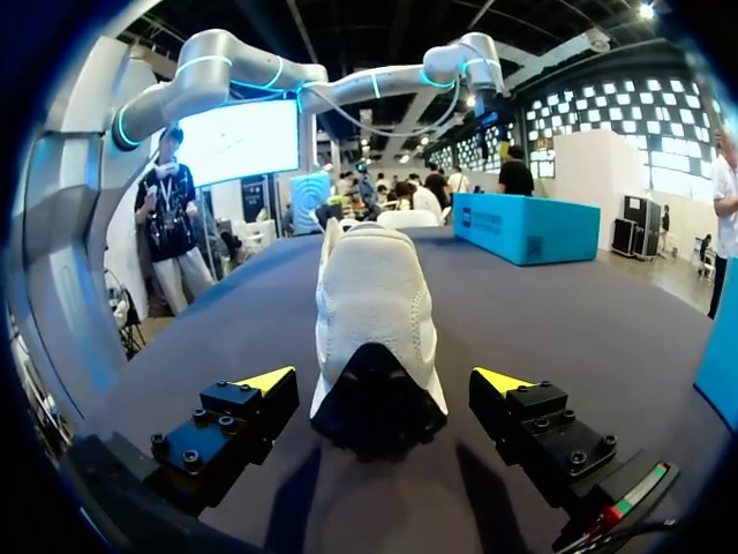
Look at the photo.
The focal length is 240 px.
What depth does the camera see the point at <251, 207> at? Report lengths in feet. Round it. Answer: 13 feet.
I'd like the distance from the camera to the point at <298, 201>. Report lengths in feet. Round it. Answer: 9 feet.
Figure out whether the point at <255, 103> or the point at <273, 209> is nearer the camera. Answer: The point at <255, 103>.
